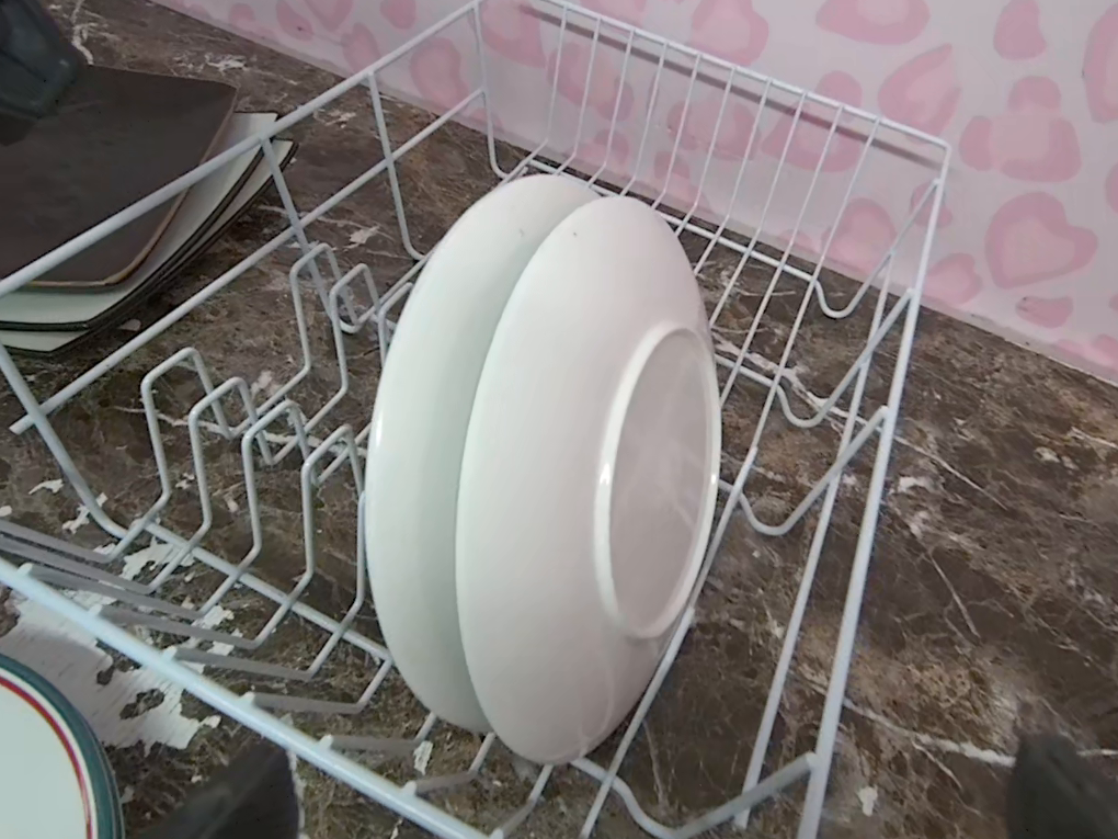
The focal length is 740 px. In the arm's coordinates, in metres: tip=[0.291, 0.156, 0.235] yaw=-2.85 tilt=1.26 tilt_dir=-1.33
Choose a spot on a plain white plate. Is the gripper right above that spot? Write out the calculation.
Plain white plate: pixel (491, 241)
Where the gripper would land: below the picture
Error right in the picture: about -0.042 m
Error up in the picture: about 0.162 m
Picture right, in the arm's axes = (cos(yaw), sin(yaw)) = (cos(-2.85), sin(-2.85)) = (-0.958, -0.287)
Picture up, in the arm's axes = (-sin(yaw), cos(yaw)) = (0.287, -0.958)
Move = error right * picture right + error up * picture up = -0.042 * (-0.958, -0.287) + 0.162 * (0.287, -0.958) = (0.087, -0.143) m
New position = tip + move = (0.291, 0.156) + (0.087, -0.143) = (0.378, 0.013) m
Length of the move = sqrt(0.087^2 + (-0.143)^2) = 0.167 m
Lined up (within 0.02 m)? 0.167 >= 0.02, so no
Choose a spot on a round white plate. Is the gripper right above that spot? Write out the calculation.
Round white plate: pixel (593, 433)
Where the gripper would land: below the picture
Error right in the picture: about -0.004 m
Error up in the picture: about 0.120 m
Picture right, in the arm's axes = (cos(yaw), sin(yaw)) = (cos(-2.85), sin(-2.85)) = (-0.958, -0.287)
Picture up, in the arm's axes = (-sin(yaw), cos(yaw)) = (0.287, -0.958)
Move = error right * picture right + error up * picture up = -0.004 * (-0.958, -0.287) + 0.120 * (0.287, -0.958) = (0.038, -0.114) m
New position = tip + move = (0.291, 0.156) + (0.038, -0.114) = (0.329, 0.042) m
Length of the move = sqrt(0.038^2 + (-0.114)^2) = 0.120 m
Lined up (within 0.02 m)? 0.120 >= 0.02, so no
